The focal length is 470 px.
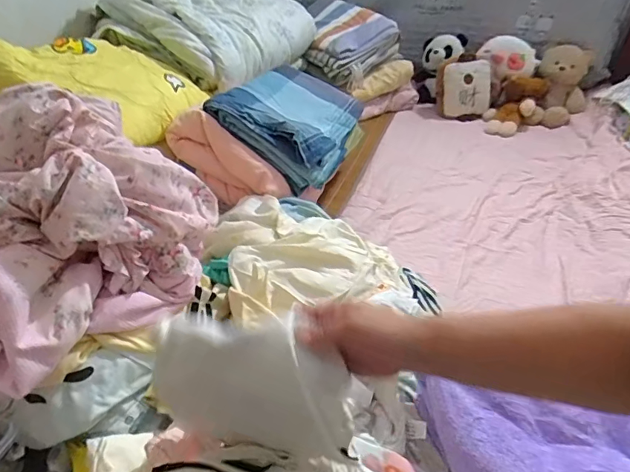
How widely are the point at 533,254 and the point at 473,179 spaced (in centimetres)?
32.0

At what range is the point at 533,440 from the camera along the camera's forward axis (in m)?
0.566

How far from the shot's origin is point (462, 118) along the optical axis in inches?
63.40

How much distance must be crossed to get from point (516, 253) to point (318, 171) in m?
0.466

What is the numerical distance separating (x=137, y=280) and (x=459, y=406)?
0.444 metres

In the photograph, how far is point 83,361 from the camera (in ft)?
1.894

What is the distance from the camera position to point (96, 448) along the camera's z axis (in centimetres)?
54.4

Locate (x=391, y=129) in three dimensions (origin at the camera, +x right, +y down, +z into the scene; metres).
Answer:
(0.230, -0.326, 1.451)

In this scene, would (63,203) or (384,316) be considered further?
(63,203)

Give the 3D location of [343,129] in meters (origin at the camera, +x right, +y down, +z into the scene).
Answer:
(0.067, -0.254, 1.123)

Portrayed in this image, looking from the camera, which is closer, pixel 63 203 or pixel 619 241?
pixel 63 203

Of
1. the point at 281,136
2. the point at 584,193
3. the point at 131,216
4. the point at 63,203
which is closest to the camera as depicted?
the point at 63,203

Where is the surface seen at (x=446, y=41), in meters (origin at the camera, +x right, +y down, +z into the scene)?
(0.453, -0.677, 1.671)

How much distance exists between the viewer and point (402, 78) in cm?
162.9

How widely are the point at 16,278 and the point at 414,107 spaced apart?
1.427 m

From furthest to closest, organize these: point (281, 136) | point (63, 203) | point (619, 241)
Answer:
point (619, 241), point (281, 136), point (63, 203)

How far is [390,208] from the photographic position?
1.155 meters

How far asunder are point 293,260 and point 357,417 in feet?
0.907

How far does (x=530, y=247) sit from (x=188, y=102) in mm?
823

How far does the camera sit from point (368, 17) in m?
1.521

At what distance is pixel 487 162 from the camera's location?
137.7cm

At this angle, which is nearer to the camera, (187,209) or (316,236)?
(187,209)

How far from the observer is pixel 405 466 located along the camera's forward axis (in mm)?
569
